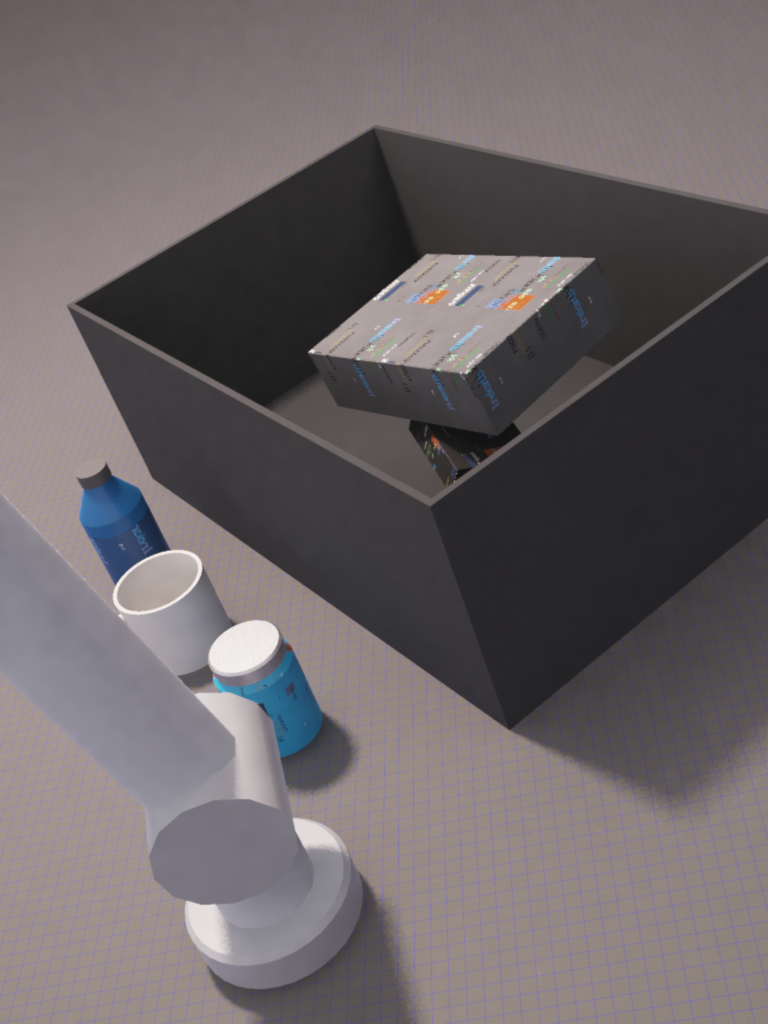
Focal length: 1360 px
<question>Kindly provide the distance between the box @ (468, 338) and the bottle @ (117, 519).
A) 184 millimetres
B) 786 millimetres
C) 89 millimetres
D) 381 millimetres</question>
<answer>D)</answer>
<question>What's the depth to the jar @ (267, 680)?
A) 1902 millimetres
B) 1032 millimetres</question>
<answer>B)</answer>
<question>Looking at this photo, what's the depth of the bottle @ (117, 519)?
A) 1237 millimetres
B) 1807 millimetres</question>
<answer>A)</answer>
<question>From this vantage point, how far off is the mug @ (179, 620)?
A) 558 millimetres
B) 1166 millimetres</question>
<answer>B)</answer>
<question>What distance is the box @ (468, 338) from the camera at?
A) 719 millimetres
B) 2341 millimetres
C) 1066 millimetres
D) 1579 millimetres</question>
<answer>C)</answer>
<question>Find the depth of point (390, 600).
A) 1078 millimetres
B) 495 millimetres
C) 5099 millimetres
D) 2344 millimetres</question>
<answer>A)</answer>
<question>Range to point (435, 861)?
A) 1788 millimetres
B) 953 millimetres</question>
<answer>B)</answer>
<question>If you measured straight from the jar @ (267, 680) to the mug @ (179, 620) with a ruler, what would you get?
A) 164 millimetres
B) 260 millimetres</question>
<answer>A)</answer>
